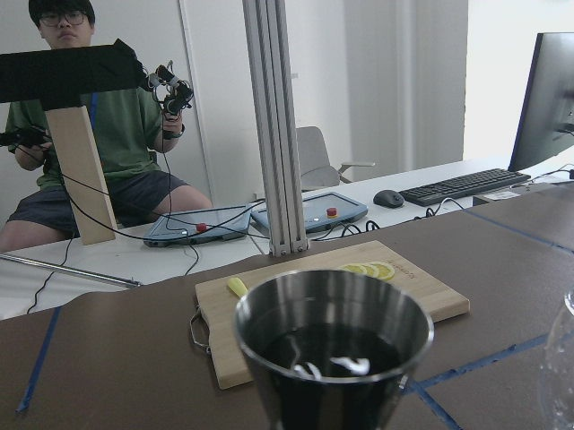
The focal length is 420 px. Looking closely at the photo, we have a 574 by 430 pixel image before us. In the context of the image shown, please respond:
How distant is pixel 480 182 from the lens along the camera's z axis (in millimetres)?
1375

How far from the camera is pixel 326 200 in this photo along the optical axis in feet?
4.326

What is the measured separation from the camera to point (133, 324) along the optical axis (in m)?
0.602

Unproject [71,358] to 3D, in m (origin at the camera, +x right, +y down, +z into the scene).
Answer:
(-0.281, 0.184, 0.541)

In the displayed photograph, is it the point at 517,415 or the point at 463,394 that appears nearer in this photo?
the point at 517,415

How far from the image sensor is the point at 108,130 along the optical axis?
5.184 ft

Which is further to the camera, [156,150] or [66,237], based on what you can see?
[156,150]

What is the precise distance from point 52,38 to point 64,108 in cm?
59.8

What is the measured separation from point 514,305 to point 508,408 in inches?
7.50

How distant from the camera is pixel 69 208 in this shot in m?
1.429

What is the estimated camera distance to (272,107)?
680 mm

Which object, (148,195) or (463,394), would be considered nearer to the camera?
(463,394)

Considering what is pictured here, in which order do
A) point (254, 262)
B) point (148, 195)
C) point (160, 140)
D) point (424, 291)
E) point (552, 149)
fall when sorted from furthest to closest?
point (160, 140), point (148, 195), point (552, 149), point (254, 262), point (424, 291)

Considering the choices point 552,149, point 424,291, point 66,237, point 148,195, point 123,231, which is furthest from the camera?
point 148,195

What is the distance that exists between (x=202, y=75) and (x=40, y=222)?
4.834 feet

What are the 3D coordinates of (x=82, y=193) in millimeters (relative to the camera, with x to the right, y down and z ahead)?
(-591, -71, 1204)

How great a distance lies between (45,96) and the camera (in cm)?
111.2

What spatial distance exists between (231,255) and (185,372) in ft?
1.854

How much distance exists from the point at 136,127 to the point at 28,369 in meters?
1.255

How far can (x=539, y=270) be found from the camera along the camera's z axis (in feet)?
2.040

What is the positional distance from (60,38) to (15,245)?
0.780m

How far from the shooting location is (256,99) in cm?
67.4

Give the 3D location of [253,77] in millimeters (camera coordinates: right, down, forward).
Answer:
(-55, -224, 666)
